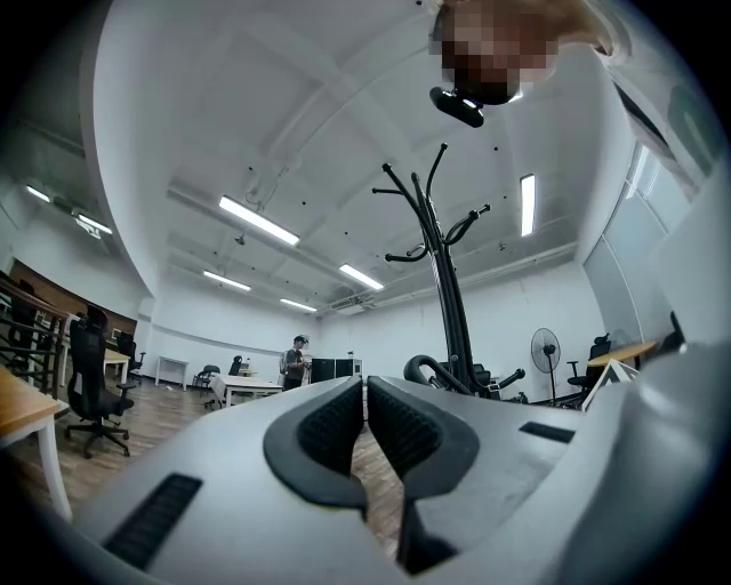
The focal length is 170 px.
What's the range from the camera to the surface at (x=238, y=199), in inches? Roughly 96.1 inches
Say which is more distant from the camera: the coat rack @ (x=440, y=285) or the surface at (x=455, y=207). The surface at (x=455, y=207)
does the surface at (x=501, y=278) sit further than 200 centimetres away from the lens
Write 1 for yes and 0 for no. 1
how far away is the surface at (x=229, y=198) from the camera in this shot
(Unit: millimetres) Roughly 1667 millimetres
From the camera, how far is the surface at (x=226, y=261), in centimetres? Roughly 375.0 centimetres
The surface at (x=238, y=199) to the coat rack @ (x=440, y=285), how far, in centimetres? Roughly 359.5 centimetres
